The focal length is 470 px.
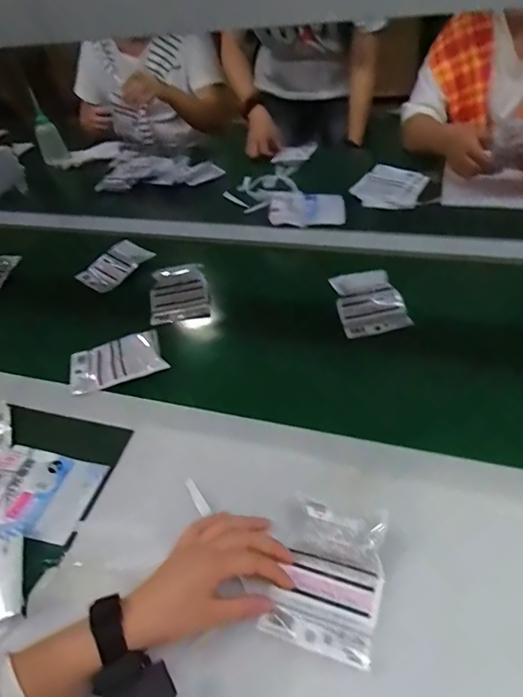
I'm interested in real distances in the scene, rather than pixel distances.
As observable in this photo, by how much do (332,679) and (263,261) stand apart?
0.65 m

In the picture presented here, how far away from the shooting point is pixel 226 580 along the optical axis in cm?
41.2

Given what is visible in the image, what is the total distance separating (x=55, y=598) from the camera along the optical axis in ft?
1.43

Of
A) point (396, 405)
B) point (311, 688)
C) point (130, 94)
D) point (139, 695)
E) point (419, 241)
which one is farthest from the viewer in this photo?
point (130, 94)

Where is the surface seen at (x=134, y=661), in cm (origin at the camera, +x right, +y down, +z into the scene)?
(-9.7, 23.7, 35.7)

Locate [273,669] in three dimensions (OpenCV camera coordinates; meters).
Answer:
(0.010, 0.274, 0.403)

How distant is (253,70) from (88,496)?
1.35 metres

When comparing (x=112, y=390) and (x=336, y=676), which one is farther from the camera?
(x=112, y=390)

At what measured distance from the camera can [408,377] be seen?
705 millimetres

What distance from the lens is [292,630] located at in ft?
1.34

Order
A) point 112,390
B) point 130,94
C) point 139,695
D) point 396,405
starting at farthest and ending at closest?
point 130,94 > point 396,405 > point 112,390 > point 139,695

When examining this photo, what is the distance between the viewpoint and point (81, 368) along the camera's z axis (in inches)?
26.85

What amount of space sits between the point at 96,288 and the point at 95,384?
29.3 centimetres

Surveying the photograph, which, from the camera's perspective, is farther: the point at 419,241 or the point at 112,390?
the point at 419,241

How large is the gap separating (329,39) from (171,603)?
50.06 inches

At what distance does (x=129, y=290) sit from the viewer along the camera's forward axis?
886 mm

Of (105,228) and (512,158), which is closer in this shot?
(512,158)

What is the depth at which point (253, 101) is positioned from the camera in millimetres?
1161

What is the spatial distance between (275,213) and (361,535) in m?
0.64

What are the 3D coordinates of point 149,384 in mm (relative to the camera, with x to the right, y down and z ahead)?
(-156, 50, 656)

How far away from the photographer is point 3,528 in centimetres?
49.4

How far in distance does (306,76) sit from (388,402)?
100.3cm

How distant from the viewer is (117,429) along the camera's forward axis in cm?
60.2
